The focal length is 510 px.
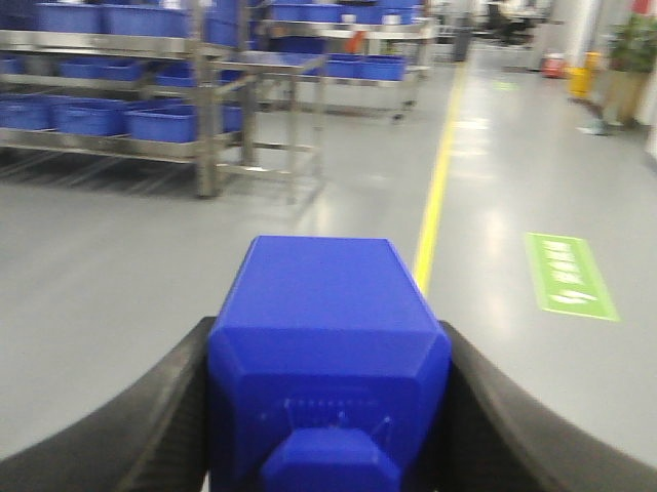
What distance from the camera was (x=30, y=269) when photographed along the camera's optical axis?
2234 mm

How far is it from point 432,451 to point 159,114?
9.444ft

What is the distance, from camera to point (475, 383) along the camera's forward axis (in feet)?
0.301

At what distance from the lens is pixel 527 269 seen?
2.315 meters

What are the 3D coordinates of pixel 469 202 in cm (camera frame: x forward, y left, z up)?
(304.3, -83.1, 16.5)

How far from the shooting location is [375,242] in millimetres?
186

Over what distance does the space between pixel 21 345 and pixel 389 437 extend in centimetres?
200.3

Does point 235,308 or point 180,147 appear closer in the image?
point 235,308

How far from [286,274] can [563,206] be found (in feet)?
10.508

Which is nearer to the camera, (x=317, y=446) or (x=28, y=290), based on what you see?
(x=317, y=446)

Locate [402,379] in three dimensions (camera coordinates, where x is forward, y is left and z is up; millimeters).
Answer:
(95, -14, -28)

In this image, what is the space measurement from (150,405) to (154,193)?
10.487 feet

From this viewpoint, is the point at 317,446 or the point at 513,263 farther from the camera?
the point at 513,263

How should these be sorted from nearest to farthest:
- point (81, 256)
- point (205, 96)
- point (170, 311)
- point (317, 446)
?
point (317, 446)
point (170, 311)
point (81, 256)
point (205, 96)

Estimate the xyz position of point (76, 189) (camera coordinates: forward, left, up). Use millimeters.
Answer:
(3153, 1563, 253)

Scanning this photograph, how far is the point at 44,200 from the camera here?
117.02 inches

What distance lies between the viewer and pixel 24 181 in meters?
3.262

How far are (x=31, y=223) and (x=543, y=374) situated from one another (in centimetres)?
251.5

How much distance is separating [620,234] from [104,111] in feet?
9.360

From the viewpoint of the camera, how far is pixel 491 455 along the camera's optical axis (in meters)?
0.078

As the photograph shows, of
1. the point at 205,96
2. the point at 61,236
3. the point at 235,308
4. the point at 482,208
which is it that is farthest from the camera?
the point at 482,208

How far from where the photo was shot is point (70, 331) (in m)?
1.832

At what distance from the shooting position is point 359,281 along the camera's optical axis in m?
0.127
